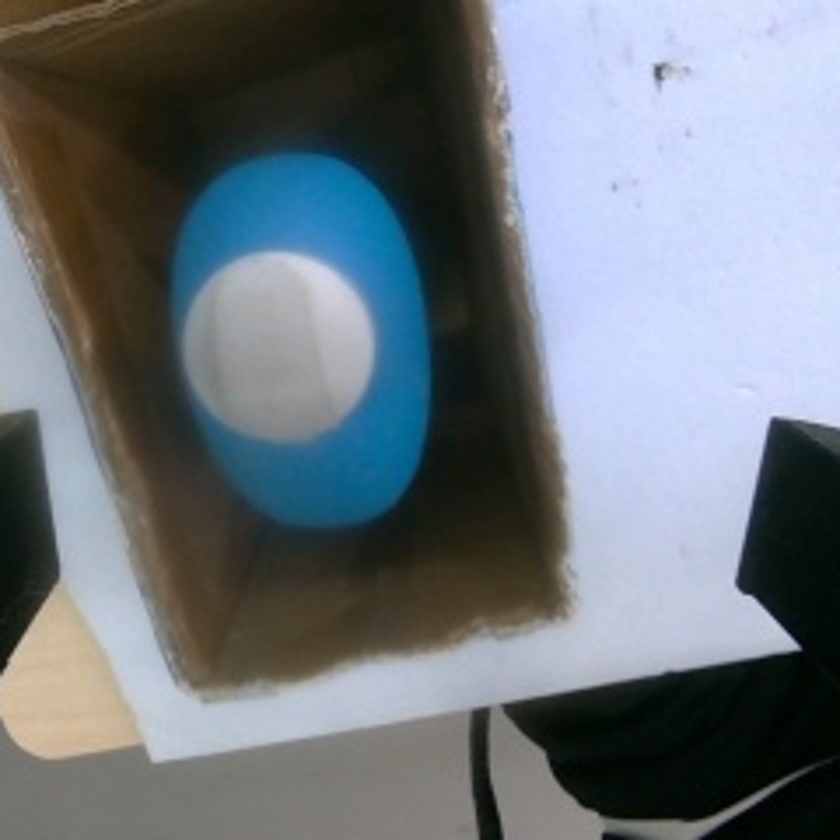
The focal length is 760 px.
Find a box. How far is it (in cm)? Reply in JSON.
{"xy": [341, 82], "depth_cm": 28.9}
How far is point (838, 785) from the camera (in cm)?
42.3
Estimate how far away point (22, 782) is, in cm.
125.8
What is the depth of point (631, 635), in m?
0.346
